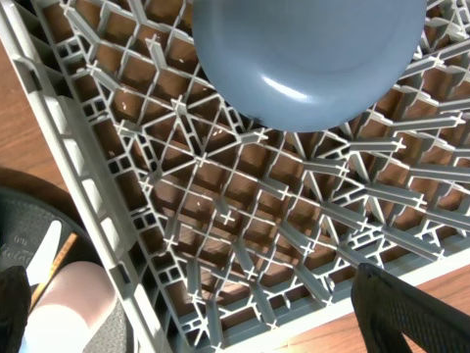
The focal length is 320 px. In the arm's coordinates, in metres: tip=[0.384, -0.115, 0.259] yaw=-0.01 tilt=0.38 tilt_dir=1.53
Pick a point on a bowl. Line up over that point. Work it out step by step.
Bowl: at (304, 59)
Going straight down, the gripper lands at: (189, 195)
Gap right in the picture ≈ 0.088 m
Gap up in the picture ≈ 0.117 m
Picture right, in the arm's axes = (cos(yaw), sin(yaw)) = (cos(-0.01), sin(-0.01)) = (1.000, -0.010)
Picture up, in the arm's axes = (-sin(yaw), cos(yaw)) = (0.010, 1.000)
Move = gap right · picture right + gap up · picture up = 0.088 · (1.000, -0.010) + 0.117 · (0.010, 1.000) = (0.089, 0.116) m
Goal = tip + move = (0.384, -0.115) + (0.089, 0.116) = (0.473, 0.001) m
Distance to move = √(0.089² + 0.116²) = 0.146 m
Lined up to begin with (within 0.02 m)? 0.146 ≥ 0.02, so no
